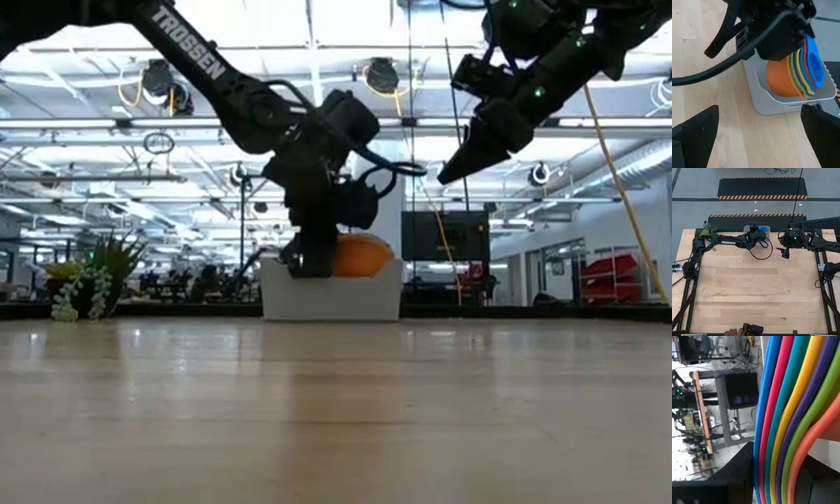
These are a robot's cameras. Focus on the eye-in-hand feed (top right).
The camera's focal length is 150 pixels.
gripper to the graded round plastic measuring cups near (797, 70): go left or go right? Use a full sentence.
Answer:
The side of the gripper that the graded round plastic measuring cups near (797, 70) is on is the right.
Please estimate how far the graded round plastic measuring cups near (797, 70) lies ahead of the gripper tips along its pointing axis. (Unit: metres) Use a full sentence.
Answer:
Along the gripper's pointing direction, the graded round plastic measuring cups near (797, 70) lies ahead of the fingertips by 0.120 metres.
